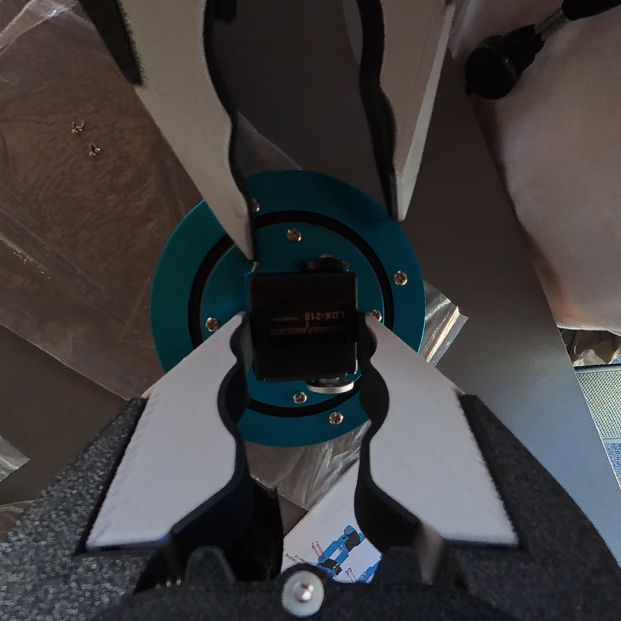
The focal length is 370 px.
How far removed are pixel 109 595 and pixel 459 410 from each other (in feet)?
0.251

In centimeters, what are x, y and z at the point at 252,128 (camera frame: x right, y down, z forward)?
(-3.3, -10.0, 22.5)

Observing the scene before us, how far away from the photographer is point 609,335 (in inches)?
16.04

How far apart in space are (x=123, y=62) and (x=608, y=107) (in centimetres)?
21.3

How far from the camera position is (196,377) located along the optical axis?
0.097 meters

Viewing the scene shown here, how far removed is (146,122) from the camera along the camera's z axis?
0.215 metres

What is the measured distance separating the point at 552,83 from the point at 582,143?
3.6cm

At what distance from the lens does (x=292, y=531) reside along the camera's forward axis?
25.4 cm

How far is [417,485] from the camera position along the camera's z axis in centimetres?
6.8

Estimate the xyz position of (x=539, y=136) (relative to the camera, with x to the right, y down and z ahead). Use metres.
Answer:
(0.131, -0.097, 0.229)

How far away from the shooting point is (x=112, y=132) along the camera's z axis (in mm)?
213

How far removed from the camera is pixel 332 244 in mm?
163

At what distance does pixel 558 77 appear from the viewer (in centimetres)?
21.1

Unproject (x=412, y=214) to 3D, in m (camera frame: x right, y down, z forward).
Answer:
(0.065, -0.058, 0.247)

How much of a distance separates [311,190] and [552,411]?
25.5 centimetres

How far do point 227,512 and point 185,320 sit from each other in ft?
0.336

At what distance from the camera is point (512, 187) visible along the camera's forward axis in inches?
10.09
